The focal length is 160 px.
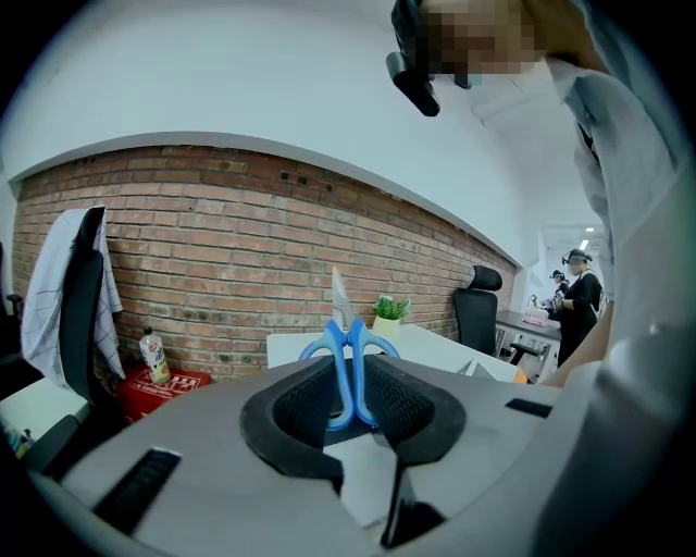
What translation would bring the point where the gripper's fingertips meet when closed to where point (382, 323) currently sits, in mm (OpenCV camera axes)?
(151, 173, 652)

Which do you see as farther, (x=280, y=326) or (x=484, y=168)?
(x=484, y=168)

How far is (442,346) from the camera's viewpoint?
66.9cm

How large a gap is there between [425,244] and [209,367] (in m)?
1.319

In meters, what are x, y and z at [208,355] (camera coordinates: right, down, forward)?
(-0.595, 0.334, 0.533)

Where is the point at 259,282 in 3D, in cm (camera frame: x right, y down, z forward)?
(-35.4, 2.3, 60.5)

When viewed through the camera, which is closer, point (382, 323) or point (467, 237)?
point (382, 323)

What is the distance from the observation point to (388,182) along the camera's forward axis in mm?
665

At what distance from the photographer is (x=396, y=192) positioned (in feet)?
2.446

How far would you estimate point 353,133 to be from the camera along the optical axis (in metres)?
0.552

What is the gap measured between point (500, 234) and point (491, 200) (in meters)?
0.379

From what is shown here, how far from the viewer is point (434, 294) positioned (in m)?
1.057

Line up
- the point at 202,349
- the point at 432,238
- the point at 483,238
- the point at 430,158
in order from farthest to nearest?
the point at 483,238, the point at 432,238, the point at 430,158, the point at 202,349

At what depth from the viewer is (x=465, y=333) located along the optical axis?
40.59 inches

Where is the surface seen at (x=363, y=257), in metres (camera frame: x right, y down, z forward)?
(0.071, -0.093, 0.791)

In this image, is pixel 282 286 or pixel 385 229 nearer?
pixel 282 286

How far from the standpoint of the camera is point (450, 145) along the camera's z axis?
2.678 ft

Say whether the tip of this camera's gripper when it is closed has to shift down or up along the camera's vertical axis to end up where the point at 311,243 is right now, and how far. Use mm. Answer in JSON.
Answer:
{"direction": "up", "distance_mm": 194}

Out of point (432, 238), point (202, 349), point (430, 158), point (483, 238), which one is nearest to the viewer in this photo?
point (202, 349)

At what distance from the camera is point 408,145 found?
67.0cm

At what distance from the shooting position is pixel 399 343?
0.690 m

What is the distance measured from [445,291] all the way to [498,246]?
85.2 centimetres

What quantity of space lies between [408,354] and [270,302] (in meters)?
0.586

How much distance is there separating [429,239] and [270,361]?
41.40 inches

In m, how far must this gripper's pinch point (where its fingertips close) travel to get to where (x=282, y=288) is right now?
0.603

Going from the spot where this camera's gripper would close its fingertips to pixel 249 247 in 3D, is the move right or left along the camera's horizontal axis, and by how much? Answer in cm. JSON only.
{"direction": "left", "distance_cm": 39.3}

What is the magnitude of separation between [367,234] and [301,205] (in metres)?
0.333
